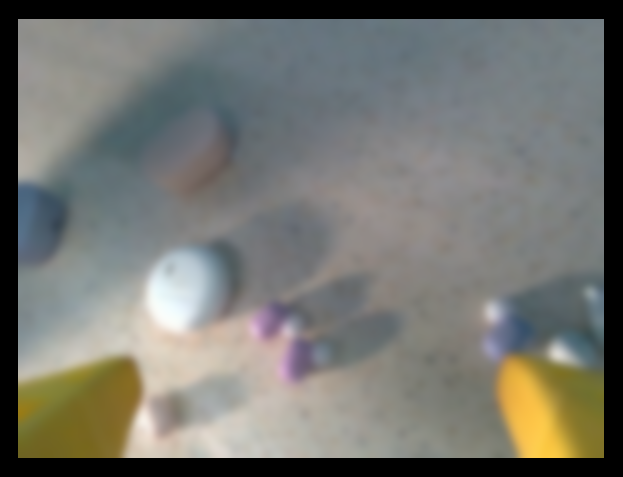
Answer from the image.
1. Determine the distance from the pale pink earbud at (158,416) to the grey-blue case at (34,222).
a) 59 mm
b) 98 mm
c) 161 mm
c) 161 mm
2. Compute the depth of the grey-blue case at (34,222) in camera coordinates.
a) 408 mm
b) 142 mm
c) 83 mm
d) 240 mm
d) 240 mm
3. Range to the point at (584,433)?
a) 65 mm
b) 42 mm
a) 65 mm
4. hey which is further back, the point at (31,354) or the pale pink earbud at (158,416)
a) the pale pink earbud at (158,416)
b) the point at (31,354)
b) the point at (31,354)
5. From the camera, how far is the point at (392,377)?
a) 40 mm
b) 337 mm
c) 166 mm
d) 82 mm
c) 166 mm
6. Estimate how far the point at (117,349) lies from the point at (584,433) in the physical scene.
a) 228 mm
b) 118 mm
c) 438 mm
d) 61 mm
a) 228 mm
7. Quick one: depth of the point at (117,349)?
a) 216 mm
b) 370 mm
a) 216 mm
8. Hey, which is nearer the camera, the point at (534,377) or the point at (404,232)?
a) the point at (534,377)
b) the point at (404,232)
a) the point at (534,377)
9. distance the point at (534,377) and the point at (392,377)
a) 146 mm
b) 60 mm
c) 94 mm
c) 94 mm
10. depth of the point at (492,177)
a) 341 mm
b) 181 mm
b) 181 mm
